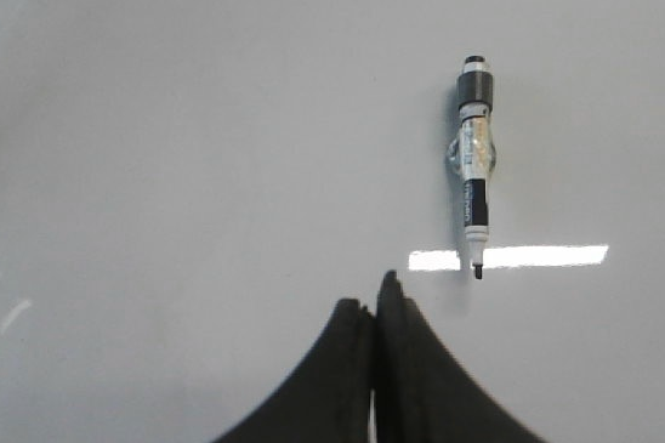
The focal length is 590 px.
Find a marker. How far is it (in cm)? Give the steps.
Position in the image: (476, 166)
Opposite edges: (472, 56), (472, 267)
Apparent span = 267 - 56 = 211 px
True span: about 13.2 cm
Distance = focal length * true span / apparent span = 590 * 13.2 / 211 = 36.9 cm
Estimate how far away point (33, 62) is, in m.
0.39
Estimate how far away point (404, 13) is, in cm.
39.9
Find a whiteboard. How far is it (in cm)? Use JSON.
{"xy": [171, 123], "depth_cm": 38.5}
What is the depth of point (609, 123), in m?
0.39
